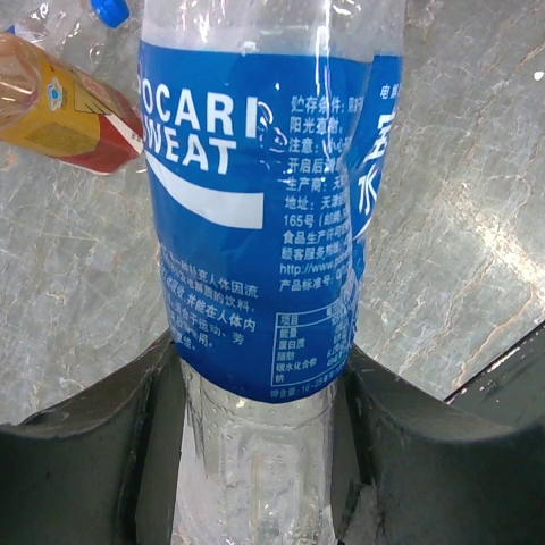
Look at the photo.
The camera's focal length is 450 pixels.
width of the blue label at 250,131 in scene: 0.040 meters
